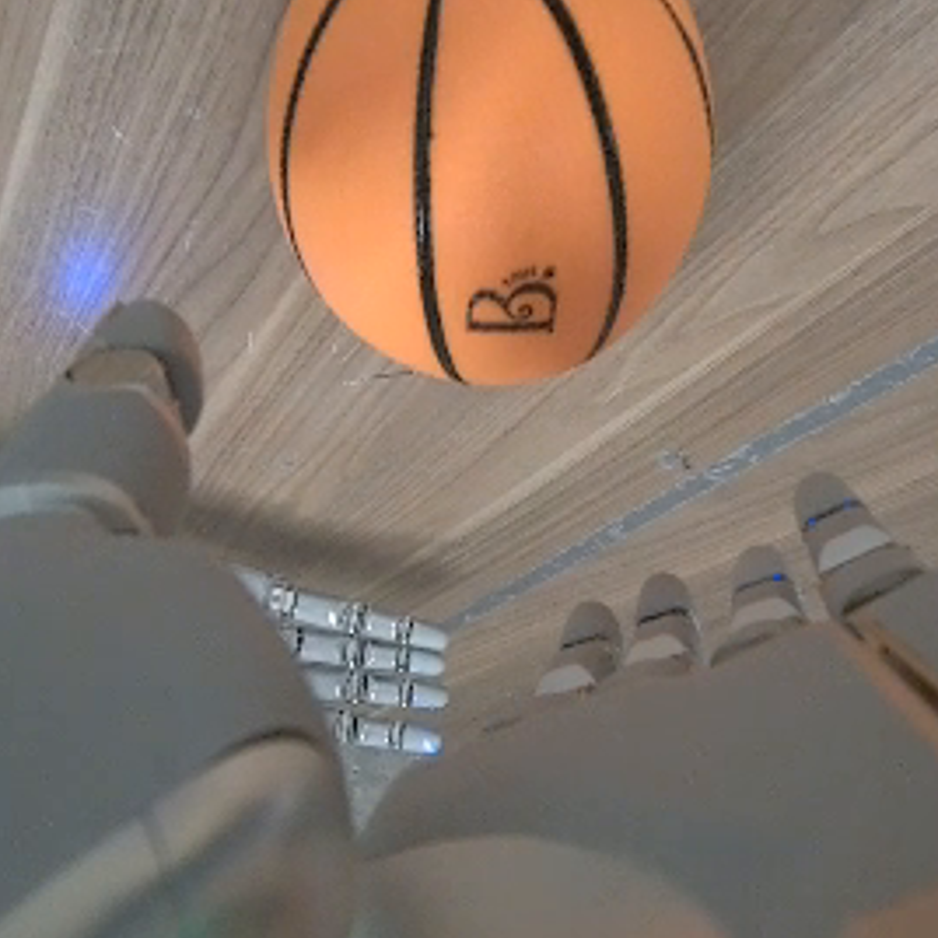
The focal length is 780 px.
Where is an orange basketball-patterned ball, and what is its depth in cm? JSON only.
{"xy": [488, 117], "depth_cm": 15.9}
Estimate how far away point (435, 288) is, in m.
0.18
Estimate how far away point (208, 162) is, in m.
0.28
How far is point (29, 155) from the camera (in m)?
0.28
